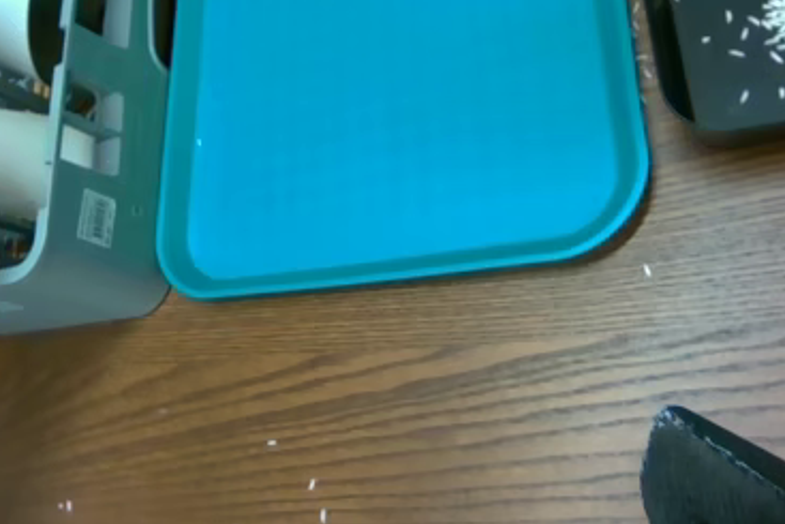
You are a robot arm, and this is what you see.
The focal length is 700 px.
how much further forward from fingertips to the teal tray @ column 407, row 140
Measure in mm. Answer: The teal tray @ column 407, row 140 is 306 mm ahead.
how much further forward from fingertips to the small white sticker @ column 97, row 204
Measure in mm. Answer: The small white sticker @ column 97, row 204 is 314 mm ahead.
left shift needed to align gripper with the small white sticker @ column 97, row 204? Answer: Yes
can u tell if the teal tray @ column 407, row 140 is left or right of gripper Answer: Right!
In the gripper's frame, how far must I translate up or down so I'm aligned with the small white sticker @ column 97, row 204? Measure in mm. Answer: Move 117 mm down.
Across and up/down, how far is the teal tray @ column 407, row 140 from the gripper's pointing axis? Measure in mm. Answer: Shift 55 mm right and 71 mm down.
